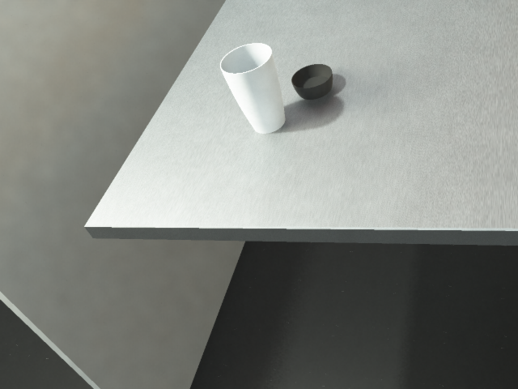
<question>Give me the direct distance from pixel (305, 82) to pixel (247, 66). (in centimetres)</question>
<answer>11.8 cm</answer>
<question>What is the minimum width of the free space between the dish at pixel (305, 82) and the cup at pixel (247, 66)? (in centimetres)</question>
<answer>3.6 cm</answer>
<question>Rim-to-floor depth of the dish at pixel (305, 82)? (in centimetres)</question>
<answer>2.1 cm</answer>
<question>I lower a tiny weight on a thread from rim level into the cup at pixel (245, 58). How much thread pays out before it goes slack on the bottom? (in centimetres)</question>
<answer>11.7 cm</answer>
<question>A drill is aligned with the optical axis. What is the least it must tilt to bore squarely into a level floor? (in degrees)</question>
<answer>49°</answer>
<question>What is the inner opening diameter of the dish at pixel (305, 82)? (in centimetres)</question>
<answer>6.5 cm</answer>
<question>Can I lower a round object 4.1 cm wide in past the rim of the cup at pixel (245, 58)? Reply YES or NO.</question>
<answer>YES</answer>
